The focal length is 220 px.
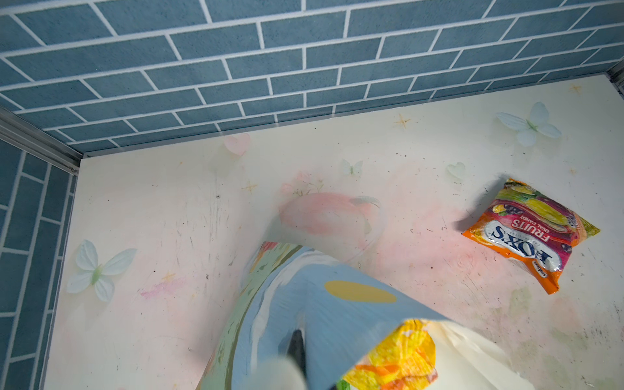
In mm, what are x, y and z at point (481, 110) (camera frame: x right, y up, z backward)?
(366, 198, -450)

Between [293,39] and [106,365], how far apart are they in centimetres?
54.2

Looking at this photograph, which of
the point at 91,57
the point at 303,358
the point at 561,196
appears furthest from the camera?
the point at 561,196

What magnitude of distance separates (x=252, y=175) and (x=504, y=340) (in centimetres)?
47.8

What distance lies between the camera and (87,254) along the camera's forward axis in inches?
15.14

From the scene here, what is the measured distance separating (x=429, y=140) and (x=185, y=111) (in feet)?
1.565

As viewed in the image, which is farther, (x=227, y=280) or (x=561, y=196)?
(x=561, y=196)

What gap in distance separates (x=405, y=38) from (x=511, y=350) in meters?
0.474

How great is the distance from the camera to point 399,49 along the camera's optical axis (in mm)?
366

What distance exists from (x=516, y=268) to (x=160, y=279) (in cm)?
59.0

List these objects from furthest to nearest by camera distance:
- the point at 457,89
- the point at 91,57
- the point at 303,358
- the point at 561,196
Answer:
the point at 457,89 → the point at 561,196 → the point at 91,57 → the point at 303,358

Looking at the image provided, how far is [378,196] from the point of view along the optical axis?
0.400 m

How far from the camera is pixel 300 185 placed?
16.17 inches

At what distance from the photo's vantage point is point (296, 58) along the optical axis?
0.353 m

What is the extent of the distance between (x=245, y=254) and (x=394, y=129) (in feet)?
1.209

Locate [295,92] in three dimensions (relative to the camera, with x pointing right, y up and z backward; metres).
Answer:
(-0.015, 0.215, -0.415)

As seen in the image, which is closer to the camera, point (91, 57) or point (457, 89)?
point (91, 57)

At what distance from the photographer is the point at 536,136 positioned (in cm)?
42.9

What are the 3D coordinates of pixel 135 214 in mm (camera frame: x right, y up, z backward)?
(-310, -2, -403)

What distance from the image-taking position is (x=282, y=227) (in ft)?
1.272

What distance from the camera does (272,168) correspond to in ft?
1.387

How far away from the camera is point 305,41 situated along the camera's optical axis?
329 millimetres

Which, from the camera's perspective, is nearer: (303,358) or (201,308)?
(303,358)
